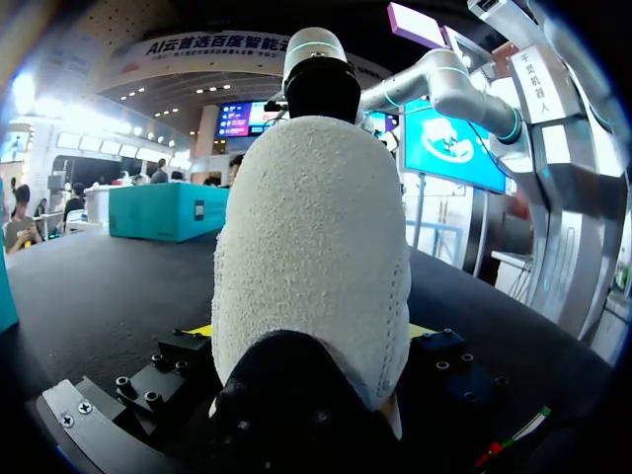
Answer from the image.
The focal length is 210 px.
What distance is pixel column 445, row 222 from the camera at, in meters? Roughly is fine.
Close to 3.18 meters.
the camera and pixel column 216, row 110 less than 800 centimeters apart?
yes
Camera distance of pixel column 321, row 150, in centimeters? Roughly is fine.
It's about 6 centimeters away.
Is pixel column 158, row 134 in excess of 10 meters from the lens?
no
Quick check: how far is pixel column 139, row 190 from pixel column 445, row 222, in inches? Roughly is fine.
Estimated: 155 inches.
